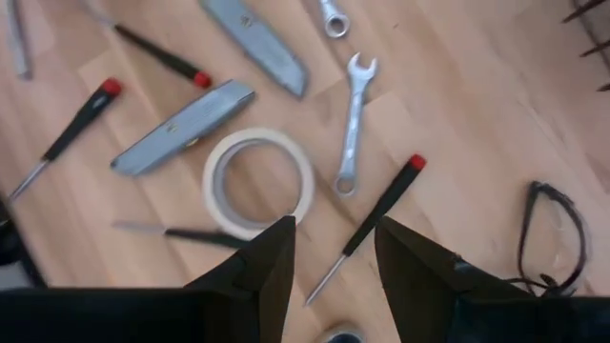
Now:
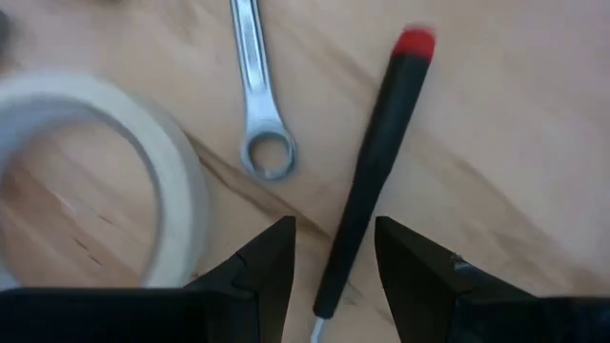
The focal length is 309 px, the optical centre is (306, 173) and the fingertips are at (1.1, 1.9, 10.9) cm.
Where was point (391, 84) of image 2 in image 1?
[400, 176]
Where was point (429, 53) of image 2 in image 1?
[420, 167]
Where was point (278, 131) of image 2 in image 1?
[351, 178]
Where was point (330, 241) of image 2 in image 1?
[357, 227]
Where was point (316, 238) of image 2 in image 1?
[352, 224]
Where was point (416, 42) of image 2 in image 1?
[417, 162]
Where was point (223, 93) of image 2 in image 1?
[333, 154]
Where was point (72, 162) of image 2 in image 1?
[264, 164]
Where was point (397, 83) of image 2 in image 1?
[405, 175]
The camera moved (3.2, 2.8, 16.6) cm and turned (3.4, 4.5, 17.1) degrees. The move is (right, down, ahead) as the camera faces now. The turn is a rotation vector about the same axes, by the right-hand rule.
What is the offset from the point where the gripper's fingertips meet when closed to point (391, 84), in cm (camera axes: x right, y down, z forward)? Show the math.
Same point in image 1: (400, 176)
Lens distortion: small
Without the rotation = (400, 176) rotated by (-3.4, -4.5, -17.1) degrees = (374, 170)
Disparity in y = 170 - 84 = 86 px
Pixels from centre = 170 - 173 = -3 px
Depth = (focal length · move down - pixels from centre · move ahead) / disparity = (309 · 2.8 - (-3) · 16.6) / 86 = (865.2 - (-49.8)) / 86 = 915 / 86 = 10.6 cm
Right of the camera = (x - centre x) · depth / focal length = (391 - 306) · 10.6 / 309 = 2.9 cm
Down from the camera = (y - centre y) · depth / focal length = (84 - 173) · 10.6 / 309 = -3.1 cm
Offset = (right, down, depth) - fingertips = (2.9, -3.1, 10.6) - (1.1, 1.9, 10.9) = (1.8, -5.0, -0.3) cm
Would the fingertips close on that exact spot? no
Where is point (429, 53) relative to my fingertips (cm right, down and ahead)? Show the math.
Same point in image 1: (420, 167)
Lens distortion: small
Without the rotation = (420, 167) rotated by (-3.4, -4.5, -17.1) degrees = (389, 156)
Disparity in y = 156 - 53 = 103 px
Pixels from centre = 156 - 173 = -17 px
Depth = (focal length · move down - pixels from centre · move ahead) / disparity = (309 · 2.8 - (-17) · 16.6) / 103 = (865.2 - (-282.2)) / 103 = 1147.4 / 103 = 11.1 cm
Right of the camera = (x - centre x) · depth / focal length = (429 - 306) · 11.1 / 309 = 4.4 cm
Down from the camera = (y - centre y) · depth / focal length = (53 - 173) · 11.1 / 309 = -4.3 cm
Offset = (right, down, depth) - fingertips = (4.4, -4.3, 11.1) - (1.1, 1.9, 10.9) = (3.3, -6.2, 0.2) cm
Would the fingertips close on that exact spot? no
